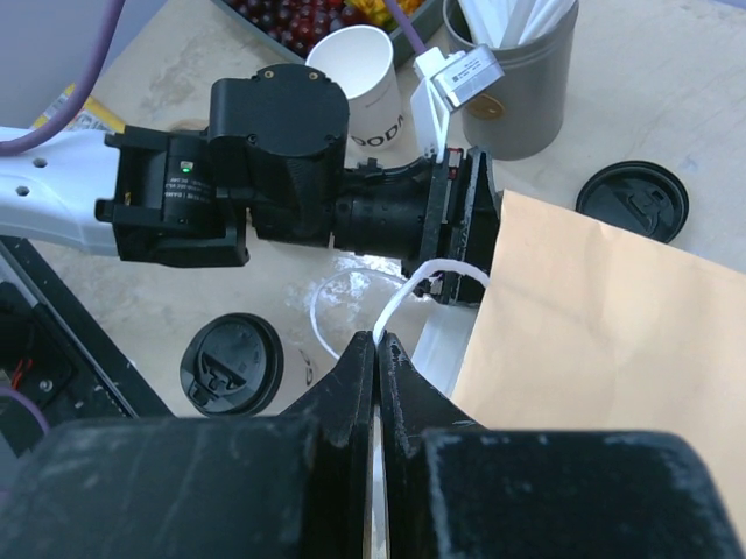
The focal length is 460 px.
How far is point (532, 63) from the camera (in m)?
0.356
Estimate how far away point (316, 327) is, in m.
0.484
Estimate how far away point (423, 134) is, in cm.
29.7
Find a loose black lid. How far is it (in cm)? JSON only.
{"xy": [635, 200], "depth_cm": 42.6}
